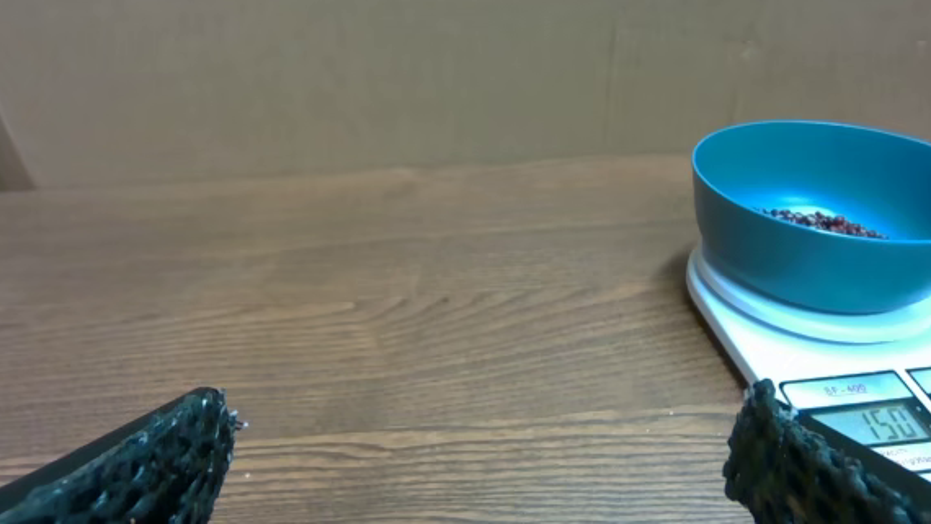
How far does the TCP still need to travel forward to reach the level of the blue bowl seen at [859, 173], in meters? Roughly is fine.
about 0.29 m
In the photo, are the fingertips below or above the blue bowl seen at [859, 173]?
below
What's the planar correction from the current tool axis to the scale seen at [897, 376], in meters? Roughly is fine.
0.22 m to the right, 0.13 m down
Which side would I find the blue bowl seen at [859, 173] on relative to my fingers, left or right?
right
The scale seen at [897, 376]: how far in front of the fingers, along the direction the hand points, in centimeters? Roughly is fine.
about 15 cm
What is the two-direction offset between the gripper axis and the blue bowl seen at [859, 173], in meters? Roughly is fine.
0.27 m to the right, 0.06 m down
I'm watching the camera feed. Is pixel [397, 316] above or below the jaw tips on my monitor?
above
